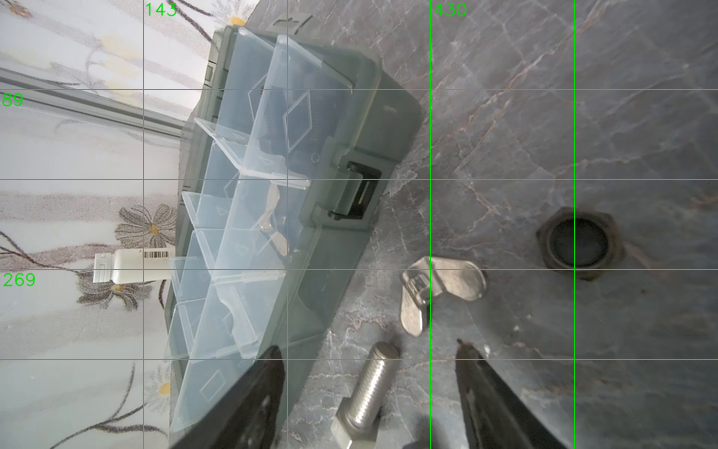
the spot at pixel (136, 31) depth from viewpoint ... 36.1 centimeters.
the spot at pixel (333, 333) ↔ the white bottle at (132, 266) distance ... 39.7 centimeters.
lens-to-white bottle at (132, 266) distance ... 38.4 centimeters.
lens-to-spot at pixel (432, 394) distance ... 12.2 centimeters.
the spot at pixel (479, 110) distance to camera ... 11.6 centimeters.
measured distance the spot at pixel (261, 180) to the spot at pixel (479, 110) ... 12.7 centimeters.
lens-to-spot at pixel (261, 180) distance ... 15.8 centimeters.
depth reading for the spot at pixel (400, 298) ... 13.1 centimeters.
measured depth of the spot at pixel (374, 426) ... 13.5 centimeters.
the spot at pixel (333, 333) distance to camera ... 17.2 centimeters.
